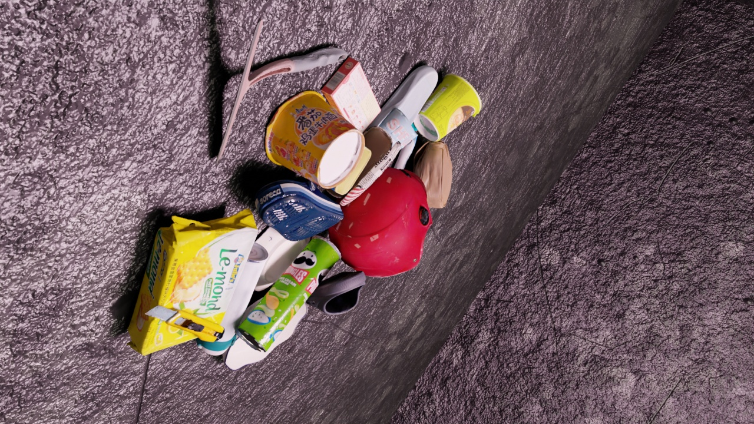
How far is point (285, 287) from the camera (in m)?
0.983
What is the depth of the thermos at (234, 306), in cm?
97.1
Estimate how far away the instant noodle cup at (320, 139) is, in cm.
87.9
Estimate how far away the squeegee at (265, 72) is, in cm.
78.3
